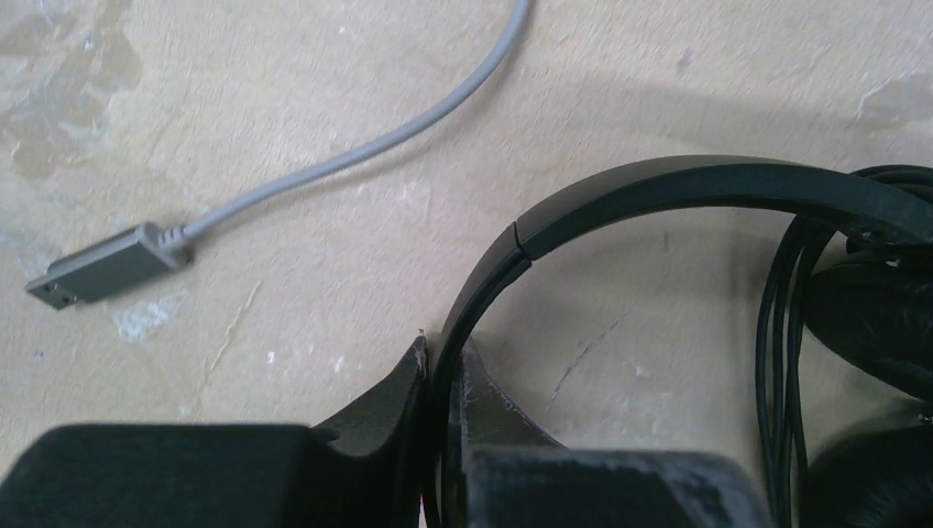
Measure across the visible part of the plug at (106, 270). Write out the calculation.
Actual size ≈ 1.6 cm
Edges: (96, 244), (116, 293)
Apparent size = sqrt((116 - 96)^2 + (293 - 244)^2) = 53 px
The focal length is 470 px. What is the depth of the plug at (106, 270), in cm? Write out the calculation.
Distance from the camera = focal length * actual size / apparent size = 470 * 1.6 / 53 = 14.2 cm
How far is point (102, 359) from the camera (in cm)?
15.5
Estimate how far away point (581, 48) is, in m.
0.13
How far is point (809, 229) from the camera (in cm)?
11.5
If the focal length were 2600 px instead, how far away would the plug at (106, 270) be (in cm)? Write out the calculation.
Distance from the camera = focal length * actual size / apparent size = 2600 * 1.6 / 53 = 78.5 cm
